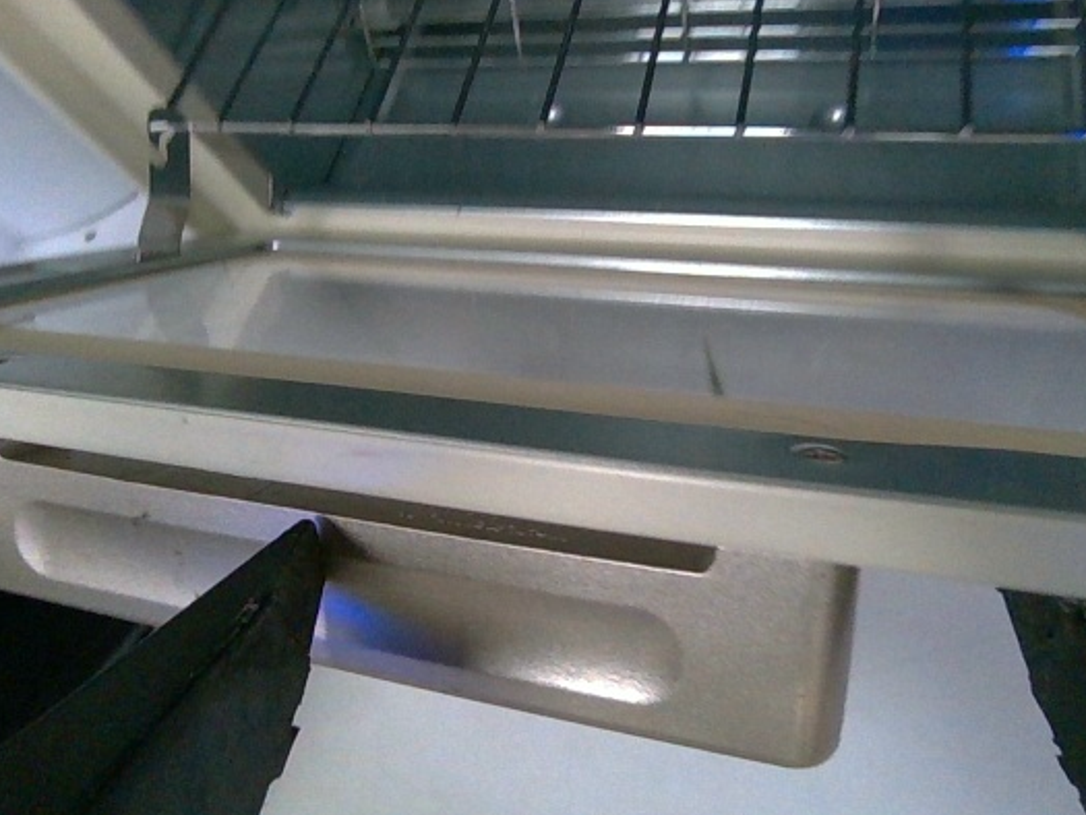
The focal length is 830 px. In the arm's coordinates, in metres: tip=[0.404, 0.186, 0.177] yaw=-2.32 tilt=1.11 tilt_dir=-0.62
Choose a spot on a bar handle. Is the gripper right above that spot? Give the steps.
Bar handle: at (437, 611)
Spot straight below the gripper: (644, 544)
Gap right in the image ≈ -0.024 m
Gap up in the image ≈ -0.008 m
Image right, in the arm's axes = (cos(yaw), sin(yaw)) = (cos(-2.32), sin(-2.32)) = (-0.681, -0.732)
Image up, in the arm's axes = (-sin(yaw), cos(yaw)) = (0.732, -0.681)
Move = gap right × image right + gap up × image up = -0.024 × (-0.681, -0.732) + (-0.008) × (0.732, -0.681) = (0.010, 0.023) m
Goal = tip + move = (0.404, 0.186) + (0.010, 0.023) = (0.414, 0.209) m
Length of the move = √(0.010² + 0.023²) = 0.025 m
Lined up (within 0.02 m)? 0.025 ≥ 0.02, so no
